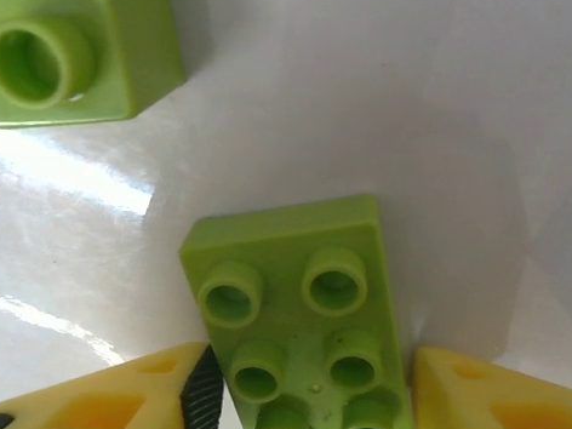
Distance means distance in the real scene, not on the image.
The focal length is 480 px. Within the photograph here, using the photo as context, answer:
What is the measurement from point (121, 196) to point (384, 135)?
0.045 metres

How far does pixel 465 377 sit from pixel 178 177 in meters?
0.057

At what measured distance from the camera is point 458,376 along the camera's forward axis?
7.6cm

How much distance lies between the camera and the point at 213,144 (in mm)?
76

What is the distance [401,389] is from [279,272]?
3.1cm

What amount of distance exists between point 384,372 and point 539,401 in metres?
0.024

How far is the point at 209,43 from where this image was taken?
0.069m

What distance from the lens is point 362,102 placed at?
0.070 meters

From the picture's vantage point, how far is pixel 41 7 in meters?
0.050

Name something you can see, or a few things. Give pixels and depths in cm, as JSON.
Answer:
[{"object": "long lime-green brick", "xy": [301, 354], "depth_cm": 7.9}, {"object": "square lime-green brick", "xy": [34, 13], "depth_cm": 5.1}]

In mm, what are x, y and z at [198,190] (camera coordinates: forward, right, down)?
(80, -15, -4)

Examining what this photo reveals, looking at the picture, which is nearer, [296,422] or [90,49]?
[90,49]

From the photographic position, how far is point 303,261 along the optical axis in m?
0.072

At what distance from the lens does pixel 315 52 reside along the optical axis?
0.222 feet

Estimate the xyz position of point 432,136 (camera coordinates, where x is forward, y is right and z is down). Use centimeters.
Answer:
(7.1, 2.2, -1.2)

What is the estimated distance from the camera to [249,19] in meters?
0.067

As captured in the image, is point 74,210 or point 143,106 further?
point 74,210
